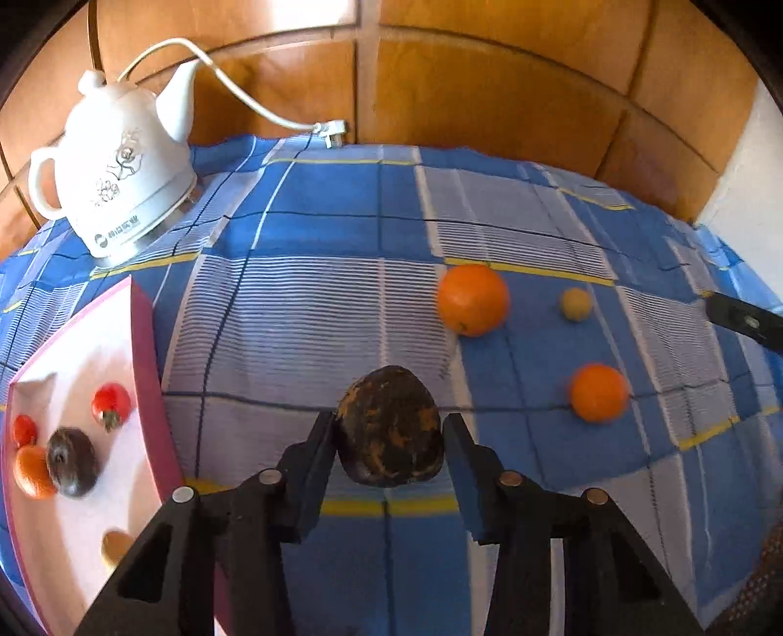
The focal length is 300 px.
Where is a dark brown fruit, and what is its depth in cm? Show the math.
Position in the image: (390, 440)
Endpoints: (377, 369), (398, 485)
Size in pixels = √((398 - 377)² + (485 - 369)²) = 118 px
True size ≈ 4.4 cm
Depth = focal length × true size / size in pixels = 300 × 4.4 / 118 = 11.2 cm
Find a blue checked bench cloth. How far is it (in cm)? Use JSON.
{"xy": [297, 281], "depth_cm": 18.2}
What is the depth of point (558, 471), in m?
0.130
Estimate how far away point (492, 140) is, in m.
0.327
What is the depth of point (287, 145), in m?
0.305
